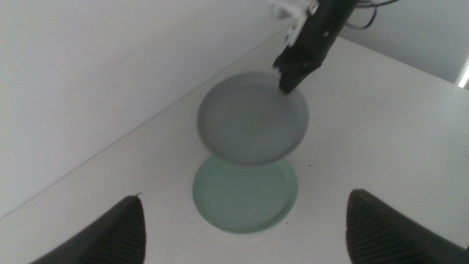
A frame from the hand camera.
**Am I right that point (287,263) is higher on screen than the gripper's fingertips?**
no

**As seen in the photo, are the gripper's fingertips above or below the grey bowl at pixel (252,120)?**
below

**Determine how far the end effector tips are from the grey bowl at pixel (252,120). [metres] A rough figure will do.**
0.43

